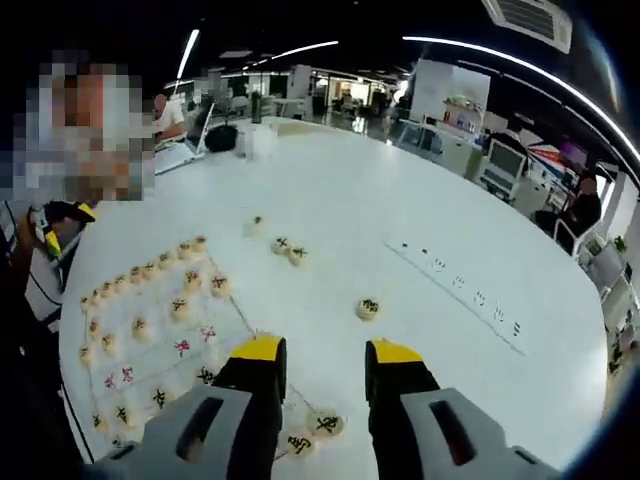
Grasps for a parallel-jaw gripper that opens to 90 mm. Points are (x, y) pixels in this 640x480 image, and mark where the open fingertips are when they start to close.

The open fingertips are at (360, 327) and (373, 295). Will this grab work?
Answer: Yes

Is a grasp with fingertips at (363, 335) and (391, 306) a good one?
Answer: No

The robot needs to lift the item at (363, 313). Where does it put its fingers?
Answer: [[347, 302], [386, 318]]

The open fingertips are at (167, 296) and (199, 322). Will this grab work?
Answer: Yes

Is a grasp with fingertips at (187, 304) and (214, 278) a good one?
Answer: No

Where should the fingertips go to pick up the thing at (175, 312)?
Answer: [[172, 300], [191, 317]]

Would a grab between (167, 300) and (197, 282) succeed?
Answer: No

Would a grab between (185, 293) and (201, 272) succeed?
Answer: Yes

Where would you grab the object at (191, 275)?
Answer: [[178, 291], [208, 274]]

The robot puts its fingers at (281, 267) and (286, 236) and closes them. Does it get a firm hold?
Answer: Yes

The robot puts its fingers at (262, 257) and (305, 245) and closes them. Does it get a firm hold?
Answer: No

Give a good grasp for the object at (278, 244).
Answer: [[278, 267], [299, 239]]

